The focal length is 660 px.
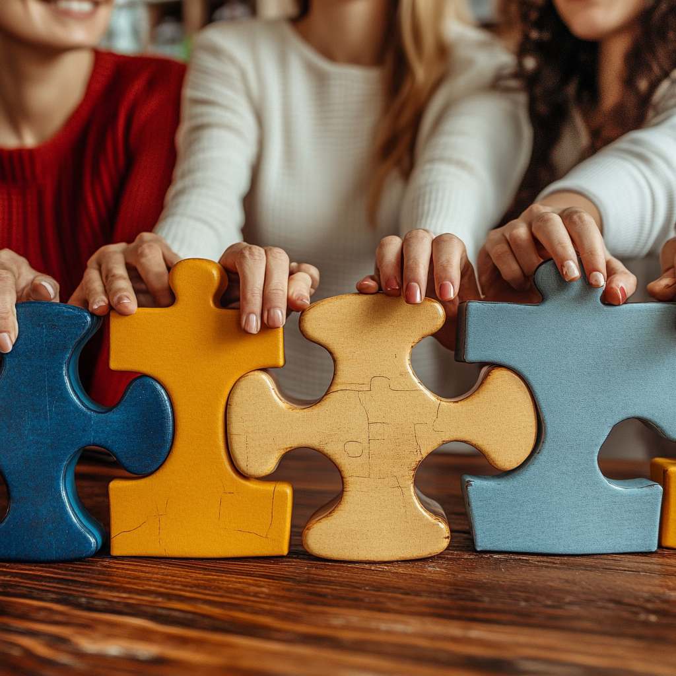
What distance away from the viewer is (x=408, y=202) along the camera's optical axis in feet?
3.45

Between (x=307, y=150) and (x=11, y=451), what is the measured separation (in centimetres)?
81

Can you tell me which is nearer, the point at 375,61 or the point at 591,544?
the point at 591,544

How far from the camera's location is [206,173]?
3.55 ft

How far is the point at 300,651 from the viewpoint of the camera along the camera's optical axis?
1.51 ft

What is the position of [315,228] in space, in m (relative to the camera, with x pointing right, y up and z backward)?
(-0.04, 0.21, -1.24)

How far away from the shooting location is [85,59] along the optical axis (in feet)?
3.98

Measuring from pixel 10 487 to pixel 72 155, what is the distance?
73cm

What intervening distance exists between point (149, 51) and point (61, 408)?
2610 mm

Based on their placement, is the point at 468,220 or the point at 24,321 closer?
the point at 24,321

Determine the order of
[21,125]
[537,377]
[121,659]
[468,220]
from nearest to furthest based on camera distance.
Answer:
[121,659] < [537,377] < [468,220] < [21,125]

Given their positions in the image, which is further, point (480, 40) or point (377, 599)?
point (480, 40)

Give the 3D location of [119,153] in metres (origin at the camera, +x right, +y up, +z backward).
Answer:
(-0.38, 0.32, -1.16)

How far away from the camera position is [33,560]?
644mm

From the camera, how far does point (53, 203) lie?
1.17 meters

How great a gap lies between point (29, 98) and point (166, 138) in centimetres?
25

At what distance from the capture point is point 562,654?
0.46m

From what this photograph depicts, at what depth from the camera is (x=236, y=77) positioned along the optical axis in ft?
4.02

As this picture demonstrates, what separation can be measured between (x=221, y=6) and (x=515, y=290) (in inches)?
98.4

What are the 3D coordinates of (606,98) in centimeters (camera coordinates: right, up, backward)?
(47, 42, -114)

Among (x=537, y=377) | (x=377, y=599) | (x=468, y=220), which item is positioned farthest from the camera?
(x=468, y=220)

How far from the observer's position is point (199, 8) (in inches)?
110

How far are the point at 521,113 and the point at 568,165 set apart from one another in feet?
0.41
